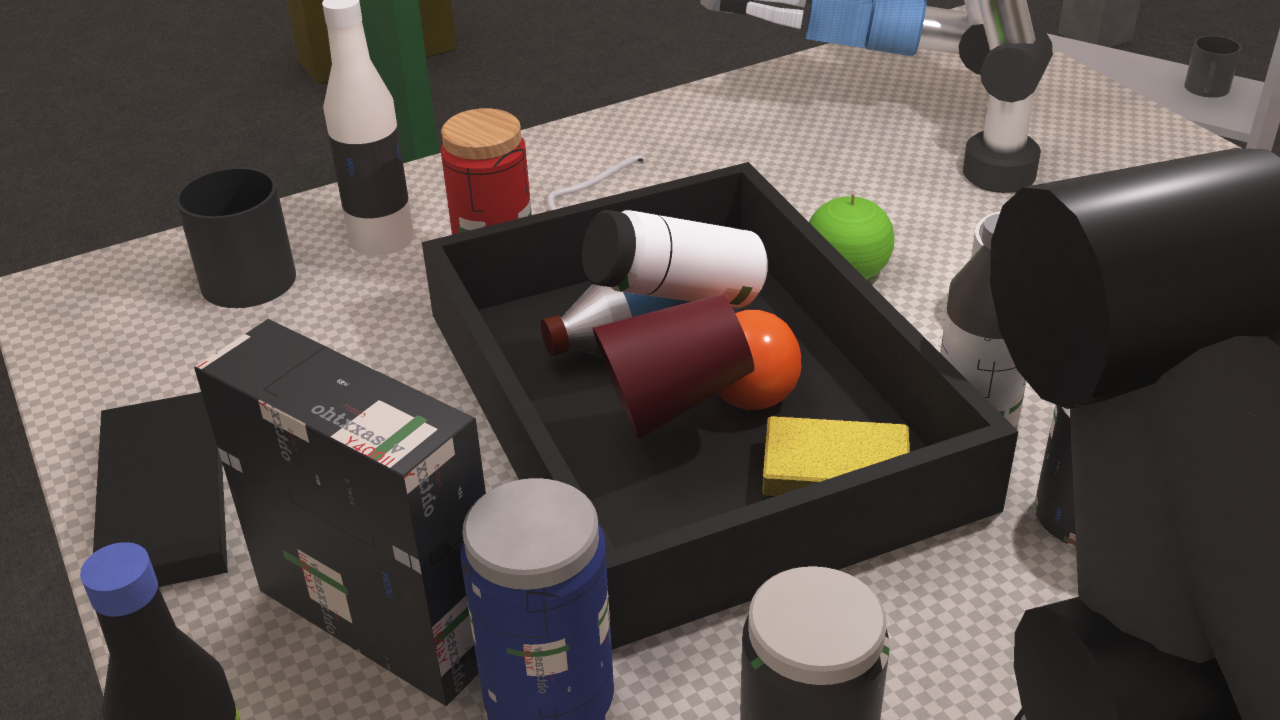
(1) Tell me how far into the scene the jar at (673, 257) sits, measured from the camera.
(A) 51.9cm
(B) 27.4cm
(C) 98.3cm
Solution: C
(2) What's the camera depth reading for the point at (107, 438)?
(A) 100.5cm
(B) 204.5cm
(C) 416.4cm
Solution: A
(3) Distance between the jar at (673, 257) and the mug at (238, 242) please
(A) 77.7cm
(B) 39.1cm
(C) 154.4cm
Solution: B
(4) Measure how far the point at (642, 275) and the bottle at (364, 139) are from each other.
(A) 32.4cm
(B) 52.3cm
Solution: A
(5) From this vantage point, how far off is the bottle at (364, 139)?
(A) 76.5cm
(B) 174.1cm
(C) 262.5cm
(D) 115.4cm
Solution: D
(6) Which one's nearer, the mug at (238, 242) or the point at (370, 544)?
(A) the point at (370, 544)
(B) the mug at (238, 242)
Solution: A
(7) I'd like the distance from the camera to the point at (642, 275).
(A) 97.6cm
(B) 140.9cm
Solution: A
